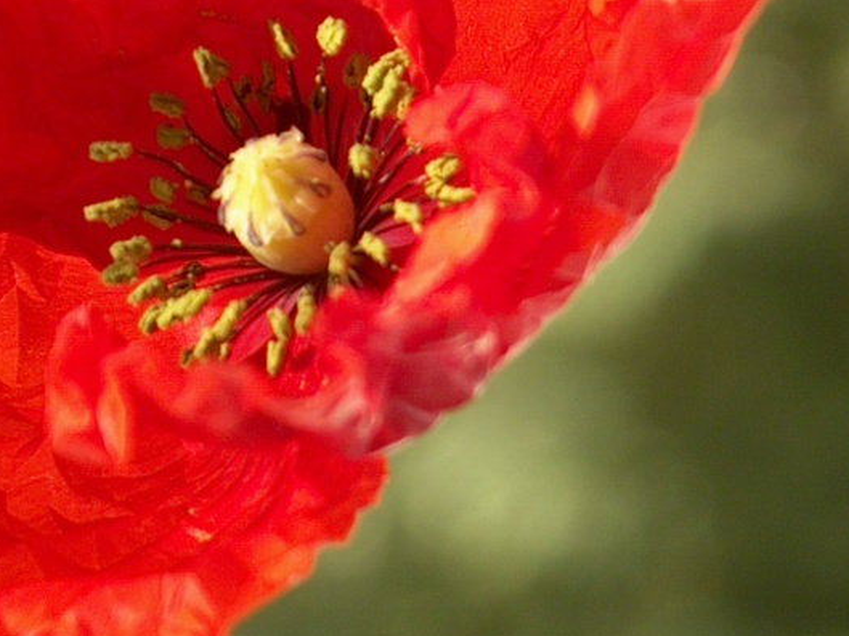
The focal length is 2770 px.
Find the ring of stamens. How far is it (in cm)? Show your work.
Position in the image: (305, 185)
Edge pixels: (132, 304), (414, 92)
Apparent size = √((414 − 132)² + (304 − 92)²) = 353 px
Actual size ≈ 2.3 cm
Distance = focal length × actual size / apparent size = 2770 × 2.3 / 353 = 18.0 cm
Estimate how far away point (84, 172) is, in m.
0.181
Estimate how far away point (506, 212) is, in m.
0.147
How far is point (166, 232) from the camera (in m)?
0.182
